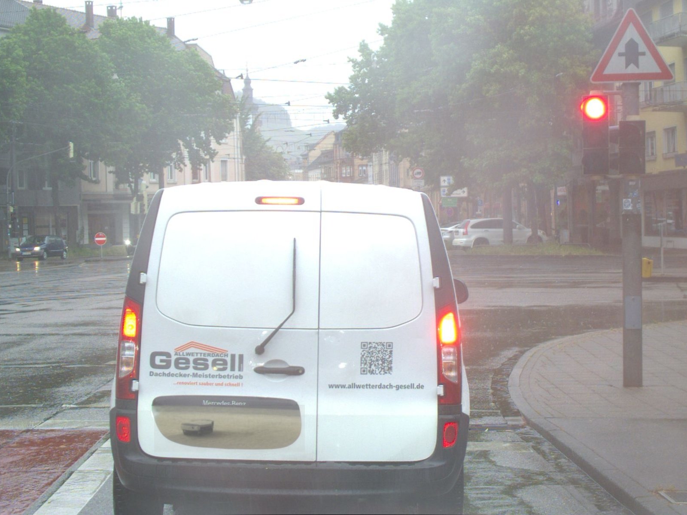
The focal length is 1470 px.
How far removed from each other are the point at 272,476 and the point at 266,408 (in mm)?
312

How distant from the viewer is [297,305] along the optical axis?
6.81 m

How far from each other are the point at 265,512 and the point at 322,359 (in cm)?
75

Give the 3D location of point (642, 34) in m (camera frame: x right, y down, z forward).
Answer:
(2.99, -2.21, 14.70)

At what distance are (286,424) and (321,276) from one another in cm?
71

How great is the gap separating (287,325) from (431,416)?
2.59ft

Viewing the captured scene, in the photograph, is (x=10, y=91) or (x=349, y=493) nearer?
(x=349, y=493)

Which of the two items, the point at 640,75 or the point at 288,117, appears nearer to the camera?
the point at 288,117

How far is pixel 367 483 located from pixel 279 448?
436 mm

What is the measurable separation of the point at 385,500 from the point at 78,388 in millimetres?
1500

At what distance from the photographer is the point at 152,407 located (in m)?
6.86

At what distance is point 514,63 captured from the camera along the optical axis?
61.0 m

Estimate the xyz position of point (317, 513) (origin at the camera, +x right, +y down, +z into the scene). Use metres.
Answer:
(-0.12, 1.19, 6.87)

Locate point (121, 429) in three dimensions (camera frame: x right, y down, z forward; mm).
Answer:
(-1025, 790, 6792)

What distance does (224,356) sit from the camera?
6924mm

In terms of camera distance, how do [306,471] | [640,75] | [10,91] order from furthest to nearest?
[10,91] → [640,75] → [306,471]

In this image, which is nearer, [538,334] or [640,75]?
[538,334]

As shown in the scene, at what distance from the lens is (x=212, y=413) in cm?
686

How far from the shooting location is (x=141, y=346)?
692cm

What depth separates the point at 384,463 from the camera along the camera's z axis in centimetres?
683

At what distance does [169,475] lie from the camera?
6.85 metres

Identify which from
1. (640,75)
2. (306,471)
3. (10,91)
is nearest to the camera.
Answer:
(306,471)

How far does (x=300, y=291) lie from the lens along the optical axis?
684cm
